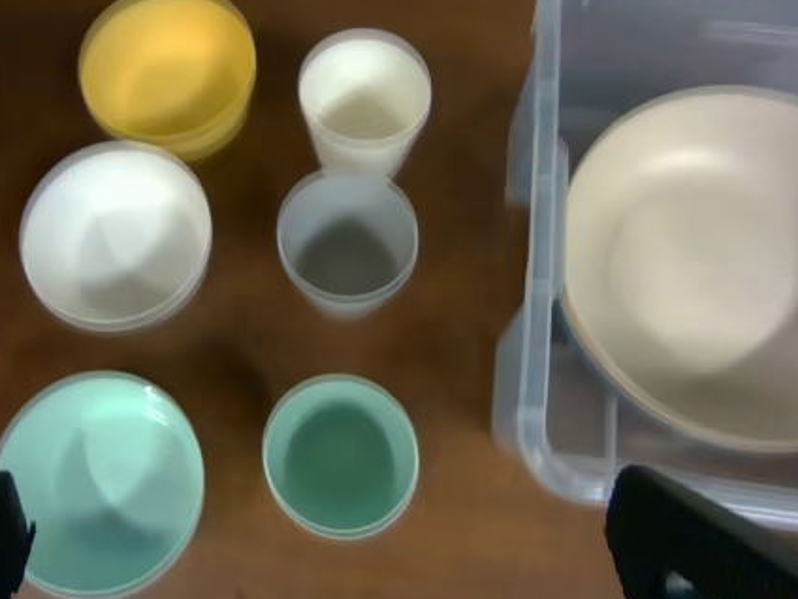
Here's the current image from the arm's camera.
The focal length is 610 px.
the on-screen vertical direction for getting the teal cup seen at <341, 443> to the beige bowl seen at <746, 236> is up
The white bowl seen at <115, 225> sits, compared with the beige bowl seen at <746, 236>, to the left in the photo.
Going from the white bowl seen at <115, 225> to the teal cup seen at <341, 443> in camera left/right, up/down and forward/back terms: 15.5 centimetres to the right, 13.6 centimetres down and 6.2 centimetres back.
